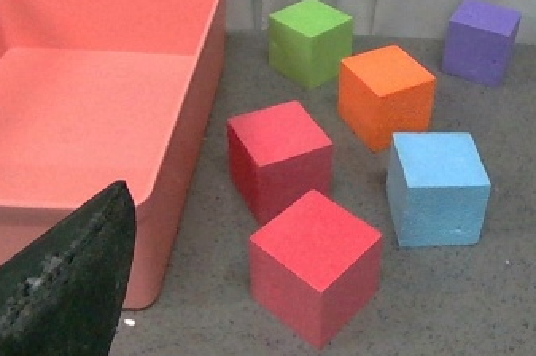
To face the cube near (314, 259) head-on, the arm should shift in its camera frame down.
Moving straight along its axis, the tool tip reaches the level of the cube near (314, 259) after 0.196 m.
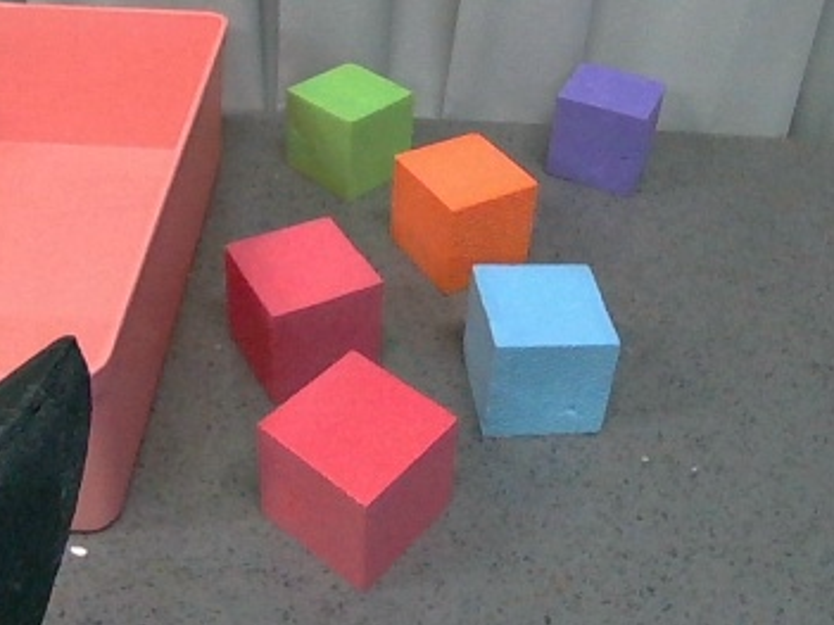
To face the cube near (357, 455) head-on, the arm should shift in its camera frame down.
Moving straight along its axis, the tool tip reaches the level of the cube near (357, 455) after 0.195 m.
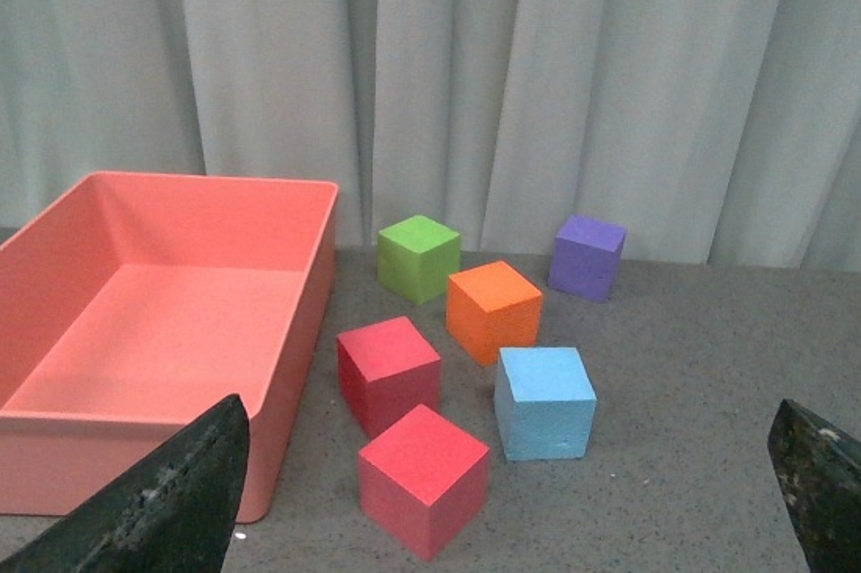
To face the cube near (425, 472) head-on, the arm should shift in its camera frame down.
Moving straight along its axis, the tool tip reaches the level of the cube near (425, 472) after 0.196 m.
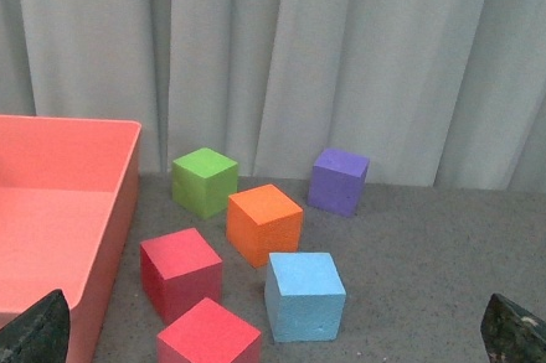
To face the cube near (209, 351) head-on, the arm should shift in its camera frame down.
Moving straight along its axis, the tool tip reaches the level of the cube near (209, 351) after 0.196 m.
